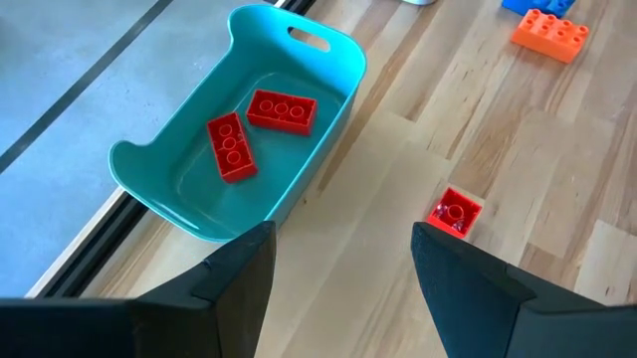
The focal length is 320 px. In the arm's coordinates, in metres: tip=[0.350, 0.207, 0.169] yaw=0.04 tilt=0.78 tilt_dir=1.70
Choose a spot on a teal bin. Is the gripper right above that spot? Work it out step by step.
Teal bin: at (164, 170)
Where the gripper would land: (353, 291)
Offset right in the picture ≈ -0.171 m
Offset up in the picture ≈ 0.106 m
Picture right, in the arm's axes = (cos(yaw), sin(yaw)) = (cos(0.04), sin(0.04)) = (0.999, 0.040)
Picture up, in the arm's axes = (-sin(yaw), cos(yaw)) = (-0.040, 0.999)
Move = offset right * picture right + offset up * picture up = -0.171 * (0.999, 0.040) + 0.106 * (-0.040, 0.999) = (-0.175, 0.099) m
New position = tip + move = (0.350, 0.207) + (-0.175, 0.099) = (0.175, 0.306) m
Distance to move = sqrt((-0.175)^2 + 0.099^2) = 0.201 m
Lined up (within 0.02 m)? 0.201 >= 0.02, so no
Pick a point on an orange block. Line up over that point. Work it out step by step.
Orange block: at (547, 34)
Where the gripper would land: (353, 291)
Offset right in the picture ≈ 0.213 m
Offset up in the picture ≈ 0.248 m
Picture right, in the arm's axes = (cos(yaw), sin(yaw)) = (cos(0.04), sin(0.04)) = (0.999, 0.040)
Picture up, in the arm's axes = (-sin(yaw), cos(yaw)) = (-0.040, 0.999)
Move = offset right * picture right + offset up * picture up = 0.213 * (0.999, 0.040) + 0.248 * (-0.040, 0.999) = (0.203, 0.256) m
New position = tip + move = (0.350, 0.207) + (0.203, 0.256) = (0.553, 0.463) m
Distance to move = sqrt(0.203^2 + 0.256^2) = 0.327 m
Lined up to begin with (within 0.02 m)? 0.327 >= 0.02, so no
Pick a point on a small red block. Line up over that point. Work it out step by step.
Small red block: at (229, 139)
Where the gripper would land: (353, 291)
Offset right in the picture ≈ -0.112 m
Offset up in the picture ≈ 0.137 m
Picture right, in the arm's axes = (cos(yaw), sin(yaw)) = (cos(0.04), sin(0.04)) = (0.999, 0.040)
Picture up, in the arm's axes = (-sin(yaw), cos(yaw)) = (-0.040, 0.999)
Move = offset right * picture right + offset up * picture up = -0.112 * (0.999, 0.040) + 0.137 * (-0.040, 0.999) = (-0.117, 0.132) m
New position = tip + move = (0.350, 0.207) + (-0.117, 0.132) = (0.233, 0.339) m
Distance to move = sqrt((-0.117)^2 + 0.132^2) = 0.176 m
Lined up to begin with (within 0.02 m)? 0.176 >= 0.02, so no
